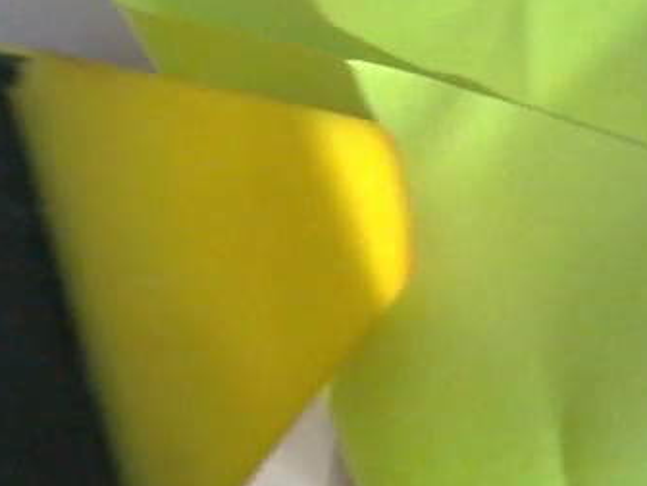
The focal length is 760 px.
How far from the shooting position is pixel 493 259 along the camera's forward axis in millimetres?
72

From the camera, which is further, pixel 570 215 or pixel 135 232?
pixel 570 215

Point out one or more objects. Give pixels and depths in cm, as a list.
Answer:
- paper [619,359]: 6.7 cm

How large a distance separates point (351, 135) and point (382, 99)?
0.012 m

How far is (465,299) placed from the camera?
0.245 ft

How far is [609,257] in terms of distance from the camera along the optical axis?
6.6 cm

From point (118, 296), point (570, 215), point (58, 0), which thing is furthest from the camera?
point (58, 0)

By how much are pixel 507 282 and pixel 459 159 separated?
0.48 inches

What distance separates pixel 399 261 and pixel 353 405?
22 mm

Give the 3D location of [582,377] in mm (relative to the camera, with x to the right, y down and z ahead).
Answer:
(23, 12, 69)

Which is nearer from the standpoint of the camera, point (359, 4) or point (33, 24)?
point (359, 4)

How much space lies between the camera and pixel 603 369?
0.223 feet

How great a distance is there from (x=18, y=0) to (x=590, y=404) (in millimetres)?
92

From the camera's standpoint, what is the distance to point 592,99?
0.064 meters

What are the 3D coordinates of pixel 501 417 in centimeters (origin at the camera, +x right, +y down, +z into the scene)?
(1.8, 1.7, 7.5)

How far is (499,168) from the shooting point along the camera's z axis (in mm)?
70

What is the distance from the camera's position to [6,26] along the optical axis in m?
0.111

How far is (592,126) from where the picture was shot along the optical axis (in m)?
0.065
